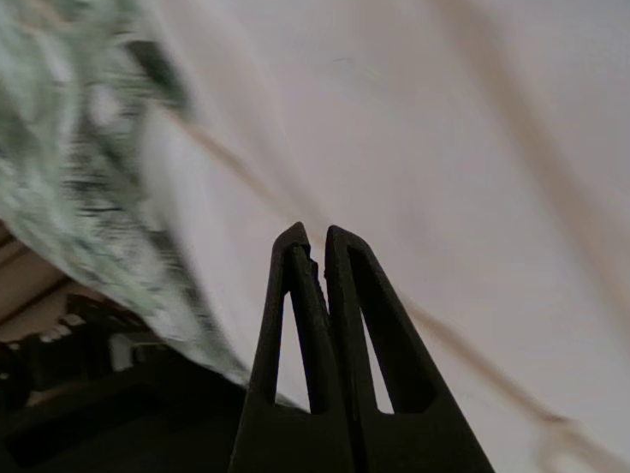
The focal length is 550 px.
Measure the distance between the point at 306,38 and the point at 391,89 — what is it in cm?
2.8

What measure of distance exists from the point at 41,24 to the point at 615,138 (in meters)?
0.269

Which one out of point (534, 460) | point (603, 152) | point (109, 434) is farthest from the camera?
point (109, 434)

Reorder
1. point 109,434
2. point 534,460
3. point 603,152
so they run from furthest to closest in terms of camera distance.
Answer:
1. point 109,434
2. point 534,460
3. point 603,152

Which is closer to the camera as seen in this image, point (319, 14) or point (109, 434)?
point (319, 14)

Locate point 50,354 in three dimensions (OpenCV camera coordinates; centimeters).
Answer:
(-37.7, 16.7, 74.6)

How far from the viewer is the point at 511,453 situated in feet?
0.605

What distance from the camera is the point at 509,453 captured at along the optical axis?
185mm

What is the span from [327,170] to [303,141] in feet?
0.039

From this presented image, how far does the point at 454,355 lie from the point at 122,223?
0.200 meters

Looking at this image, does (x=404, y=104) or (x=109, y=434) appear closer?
(x=404, y=104)

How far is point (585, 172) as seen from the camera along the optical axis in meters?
0.125

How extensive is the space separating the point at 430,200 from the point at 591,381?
0.067m

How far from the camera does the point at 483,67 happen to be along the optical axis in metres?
0.129

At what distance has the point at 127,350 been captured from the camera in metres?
0.660

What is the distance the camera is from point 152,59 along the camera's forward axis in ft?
0.696

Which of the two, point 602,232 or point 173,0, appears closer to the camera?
point 602,232

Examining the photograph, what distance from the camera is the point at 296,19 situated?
153 mm

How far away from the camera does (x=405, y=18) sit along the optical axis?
0.134 meters

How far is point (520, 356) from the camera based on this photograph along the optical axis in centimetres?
16.7

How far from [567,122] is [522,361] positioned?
0.078 meters

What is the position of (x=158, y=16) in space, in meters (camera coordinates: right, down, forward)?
(-0.056, -0.077, 0.194)

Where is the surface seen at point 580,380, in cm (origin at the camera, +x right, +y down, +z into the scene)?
(7.5, 4.1, 15.7)
